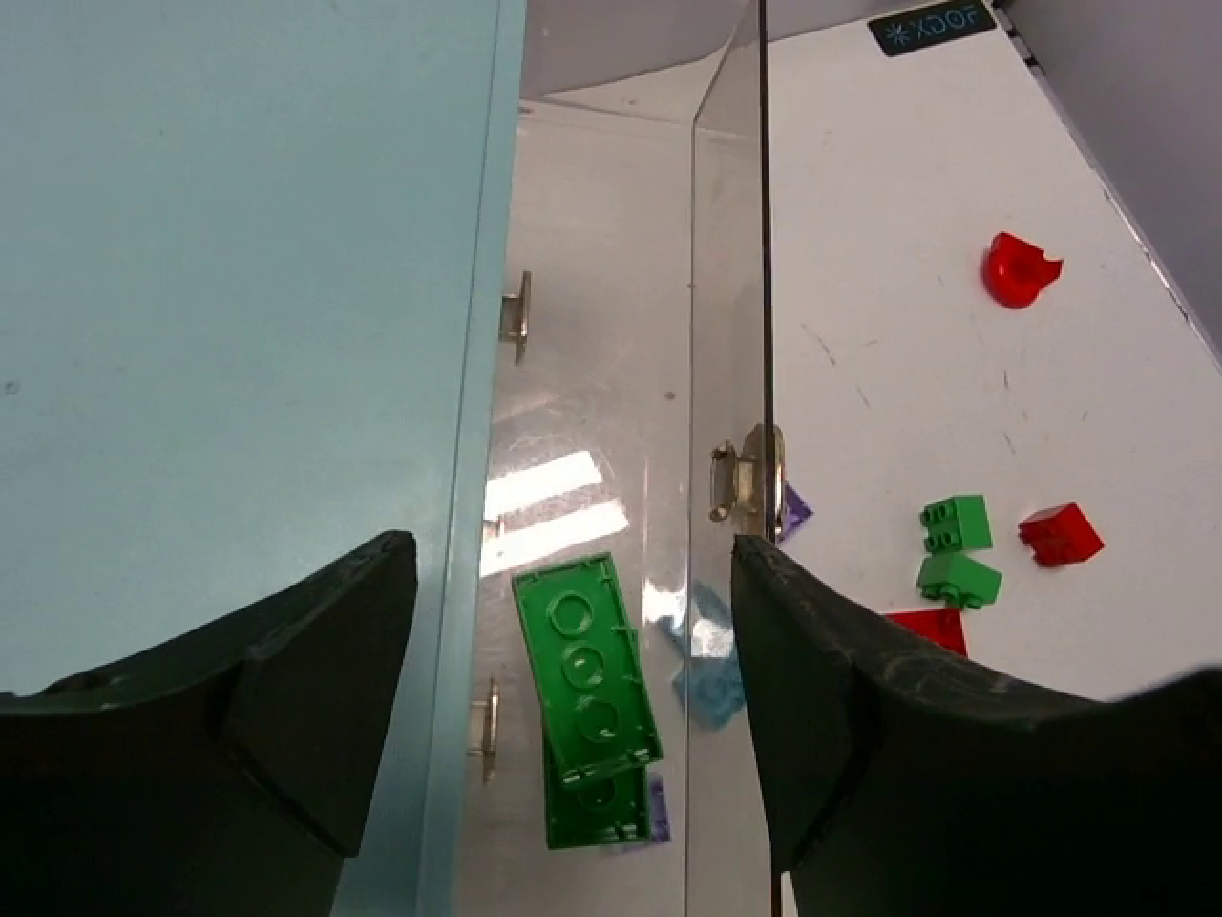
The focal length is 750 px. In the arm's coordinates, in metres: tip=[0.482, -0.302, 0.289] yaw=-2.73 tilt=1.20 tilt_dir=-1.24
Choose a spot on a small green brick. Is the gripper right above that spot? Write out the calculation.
Small green brick: at (957, 524)
Where the gripper would land: (527, 604)
Offset right in the picture ≈ 0.262 m
Offset up in the picture ≈ 0.071 m
Picture right, in the arm's axes = (cos(yaw), sin(yaw)) = (cos(-2.73), sin(-2.73)) = (-0.916, -0.400)
Picture up, in the arm's axes = (-sin(yaw), cos(yaw)) = (0.400, -0.916)
Move = offset right × picture right + offset up × picture up = 0.262 × (-0.916, -0.400) + 0.071 × (0.400, -0.916) = (-0.212, -0.170) m
Target = tip + move = (0.482, -0.302) + (-0.212, -0.170) = (0.270, -0.472) m
Distance to move = √((-0.212)² + (-0.170)²) = 0.272 m
Lined up (within 0.02 m)? 0.272 ≥ 0.02, so no
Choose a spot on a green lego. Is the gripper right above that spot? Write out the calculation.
Green lego: at (957, 581)
Where the gripper would land: (527, 604)
Offset right in the picture ≈ 0.257 m
Offset up in the picture ≈ 0.037 m
Picture right, in the arm's axes = (cos(yaw), sin(yaw)) = (cos(-2.73), sin(-2.73)) = (-0.916, -0.400)
Picture up, in the arm's axes = (-sin(yaw), cos(yaw)) = (0.400, -0.916)
Move = offset right × picture right + offset up × picture up = 0.257 × (-0.916, -0.400) + 0.037 × (0.400, -0.916) = (-0.221, -0.137) m
Target = tip + move = (0.482, -0.302) + (-0.221, -0.137) = (0.261, -0.439) m
Distance to move = √((-0.221)² + (-0.137)²) = 0.260 m
Lined up (within 0.02 m)? 0.260 ≥ 0.02, so no
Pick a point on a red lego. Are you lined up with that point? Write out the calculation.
Red lego: at (1058, 533)
Where the gripper would land: (527, 604)
Offset right in the picture ≈ 0.331 m
Offset up in the picture ≈ 0.069 m
Picture right, in the arm's axes = (cos(yaw), sin(yaw)) = (cos(-2.73), sin(-2.73)) = (-0.916, -0.400)
Picture up, in the arm's axes = (-sin(yaw), cos(yaw)) = (0.400, -0.916)
Move = offset right × picture right + offset up × picture up = 0.331 × (-0.916, -0.400) + 0.069 × (0.400, -0.916) = (-0.276, -0.196) m
Target = tip + move = (0.482, -0.302) + (-0.276, -0.196) = (0.206, -0.498) m
Distance to move = √((-0.276)² + (-0.196)²) = 0.339 m
Lined up (within 0.02 m)? 0.339 ≥ 0.02, so no
